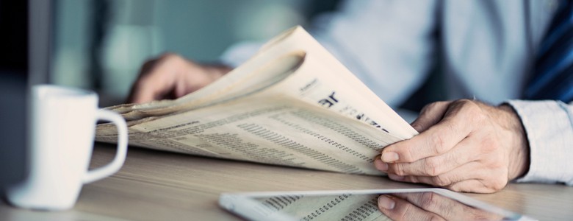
### To pick up the white coffee mug, how wide is it across?
That'd be about 0.103 metres.

### How far into the scene is the folded newspaper near (x=274, y=113), counting from the camera?
I'd estimate 0.880 metres.

### What's the length of the vector from the white coffee mug near (x=64, y=148) to the folded newspaper near (x=274, y=113)?
Just about 0.207 metres.

